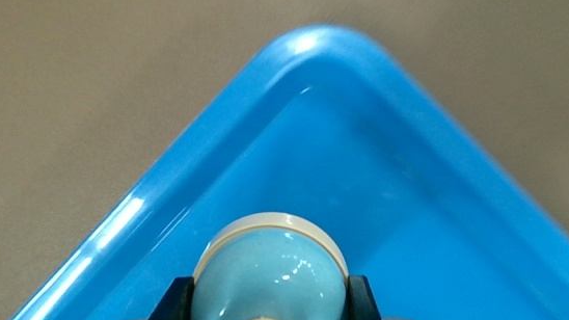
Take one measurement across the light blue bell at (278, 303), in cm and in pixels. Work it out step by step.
Actual size ≈ 5.4 cm
Edge pixels: (191, 303), (346, 303)
Size in the image = 346 − 191 = 155 px
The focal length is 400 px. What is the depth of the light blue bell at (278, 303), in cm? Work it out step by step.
Distance = focal length × actual size / size in the image = 400 × 5.4 / 155 = 13.9 cm
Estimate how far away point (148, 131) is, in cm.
19.9
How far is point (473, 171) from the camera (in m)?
0.174
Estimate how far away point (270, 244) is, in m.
0.142
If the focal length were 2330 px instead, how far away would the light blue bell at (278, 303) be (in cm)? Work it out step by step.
Distance = focal length × actual size / size in the image = 2330 × 5.4 / 155 = 81.2 cm
